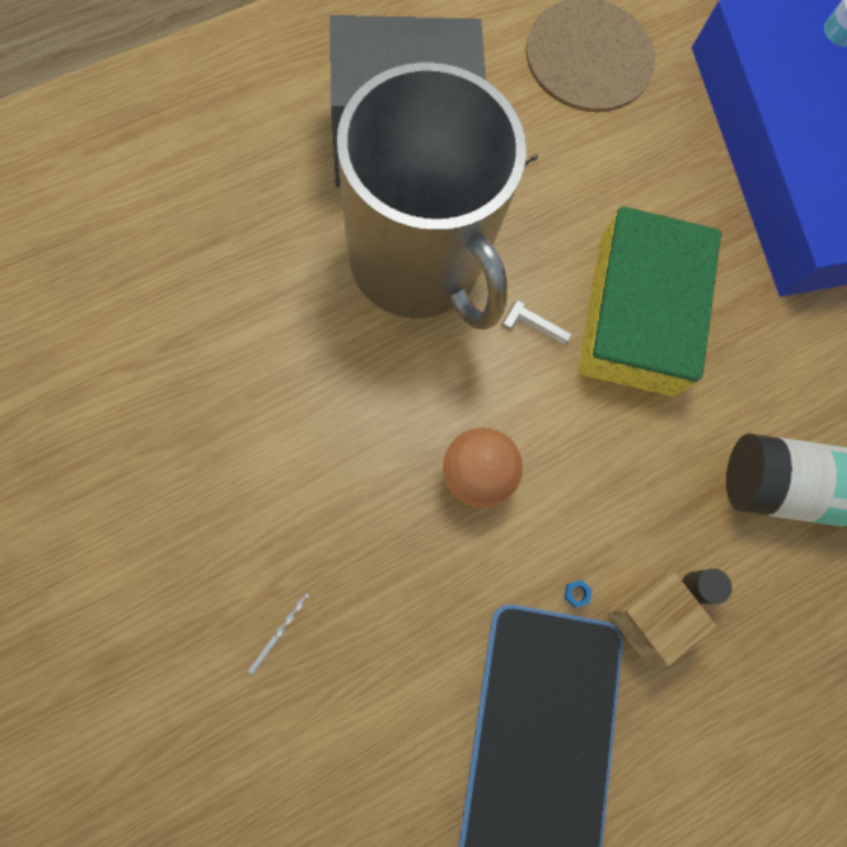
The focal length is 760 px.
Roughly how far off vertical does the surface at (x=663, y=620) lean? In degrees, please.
90 degrees.
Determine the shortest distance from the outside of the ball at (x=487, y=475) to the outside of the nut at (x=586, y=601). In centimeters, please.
5.7 cm.
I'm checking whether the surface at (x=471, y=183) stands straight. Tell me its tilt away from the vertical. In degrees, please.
2 degrees.
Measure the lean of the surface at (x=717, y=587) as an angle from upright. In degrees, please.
90 degrees.
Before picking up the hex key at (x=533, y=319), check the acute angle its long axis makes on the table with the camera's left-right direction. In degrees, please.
30 degrees.
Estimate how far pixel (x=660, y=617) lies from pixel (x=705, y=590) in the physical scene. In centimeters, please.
3.4 cm.
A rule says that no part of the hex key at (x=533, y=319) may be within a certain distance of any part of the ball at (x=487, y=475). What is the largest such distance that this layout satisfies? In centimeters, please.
6.9 cm.
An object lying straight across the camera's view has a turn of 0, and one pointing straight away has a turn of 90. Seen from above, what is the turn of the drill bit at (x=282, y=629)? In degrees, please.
55 degrees.
